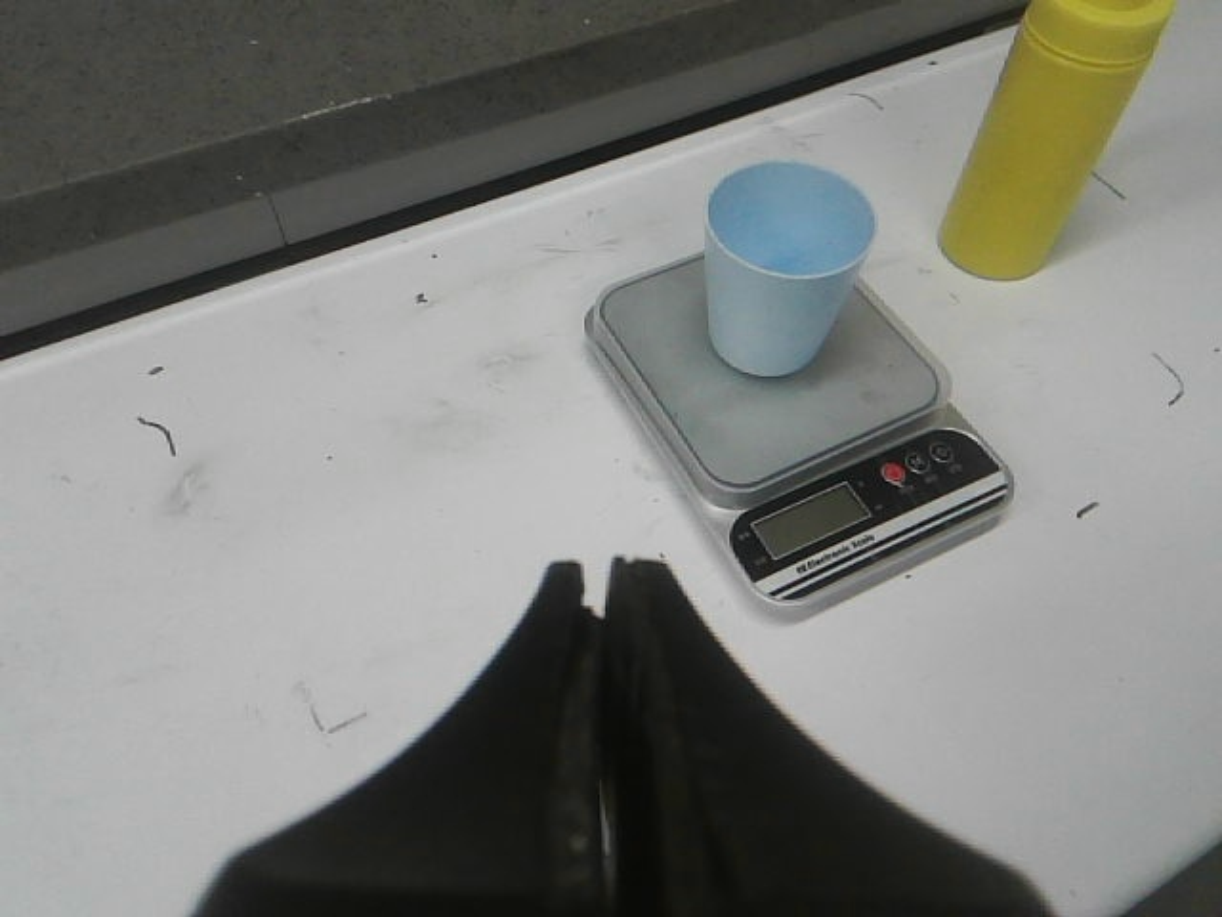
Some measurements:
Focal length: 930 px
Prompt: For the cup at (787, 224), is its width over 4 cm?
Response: yes

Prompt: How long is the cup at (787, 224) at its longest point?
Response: approx. 9.9 cm

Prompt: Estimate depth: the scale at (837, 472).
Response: approx. 44.8 cm

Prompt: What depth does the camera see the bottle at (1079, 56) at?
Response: approx. 44.3 cm

